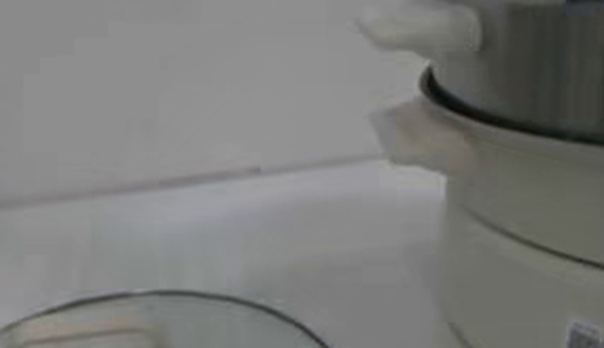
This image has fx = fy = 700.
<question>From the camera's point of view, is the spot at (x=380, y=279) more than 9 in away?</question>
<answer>Yes.</answer>
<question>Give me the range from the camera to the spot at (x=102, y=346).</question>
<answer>Maybe 36 cm.</answer>
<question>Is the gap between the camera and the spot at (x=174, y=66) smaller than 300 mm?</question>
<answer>No.</answer>
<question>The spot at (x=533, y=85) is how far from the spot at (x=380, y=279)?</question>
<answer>Close to 22 cm.</answer>
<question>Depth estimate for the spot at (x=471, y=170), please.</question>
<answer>The camera is 37 cm from the spot at (x=471, y=170).</answer>
